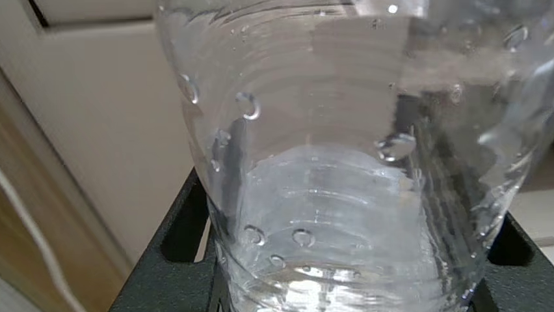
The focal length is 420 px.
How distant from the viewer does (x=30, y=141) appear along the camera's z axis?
48.3 cm

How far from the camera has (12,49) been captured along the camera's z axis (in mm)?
421

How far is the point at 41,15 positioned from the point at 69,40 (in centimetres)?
3.5

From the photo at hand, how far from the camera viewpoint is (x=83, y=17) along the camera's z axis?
0.419 m

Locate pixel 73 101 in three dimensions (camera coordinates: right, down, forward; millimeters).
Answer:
(-221, -59, 473)

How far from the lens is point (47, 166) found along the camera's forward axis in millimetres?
512

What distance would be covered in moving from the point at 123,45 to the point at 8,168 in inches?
7.38

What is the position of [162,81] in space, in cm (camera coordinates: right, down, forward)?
(-12.1, -7.9, 45.9)

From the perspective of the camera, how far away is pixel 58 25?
42.5cm

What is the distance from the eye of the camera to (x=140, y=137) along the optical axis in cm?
51.8

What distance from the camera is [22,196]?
0.499m

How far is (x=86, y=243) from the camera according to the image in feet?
1.984

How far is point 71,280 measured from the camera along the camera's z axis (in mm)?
641

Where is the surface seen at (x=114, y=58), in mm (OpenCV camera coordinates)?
(-163, -98, 434)
